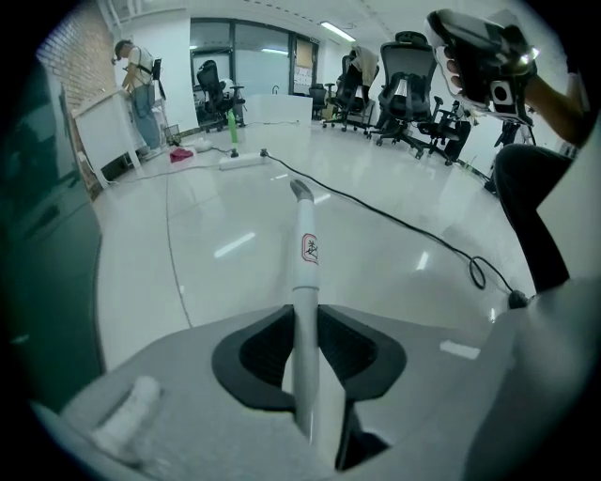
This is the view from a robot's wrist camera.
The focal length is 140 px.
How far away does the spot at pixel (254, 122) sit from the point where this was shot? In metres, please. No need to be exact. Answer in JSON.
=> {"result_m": 2.05}
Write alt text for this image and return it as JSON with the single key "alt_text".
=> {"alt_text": "Wide-angle view from a gripper holding a pale rod in an office with black swivel chairs, cables on the floor and people nearby"}
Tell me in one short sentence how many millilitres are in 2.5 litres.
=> There are 2,500 millilitres in 2.5 litres.
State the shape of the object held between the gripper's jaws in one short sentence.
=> It is long, thin and rod-like.
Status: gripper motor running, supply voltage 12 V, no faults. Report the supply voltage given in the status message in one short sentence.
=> The supply voltage is 12 V.
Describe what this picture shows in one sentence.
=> A fisheye view of a bright office with a glossy pale floor, where a gripper with dark jaws holds a white stick-like object, with office chairs and people in the background.
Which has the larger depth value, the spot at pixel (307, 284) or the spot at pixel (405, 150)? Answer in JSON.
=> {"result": "spot at pixel (405, 150)"}
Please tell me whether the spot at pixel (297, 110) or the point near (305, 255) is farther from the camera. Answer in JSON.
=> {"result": "spot at pixel (297, 110)"}
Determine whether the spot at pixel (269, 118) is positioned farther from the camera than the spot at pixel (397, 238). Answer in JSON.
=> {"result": true}
